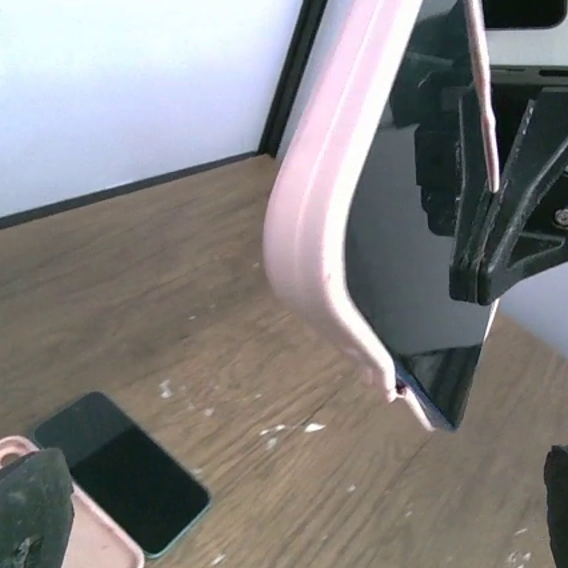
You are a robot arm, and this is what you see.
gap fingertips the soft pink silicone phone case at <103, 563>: 35.0 centimeters.
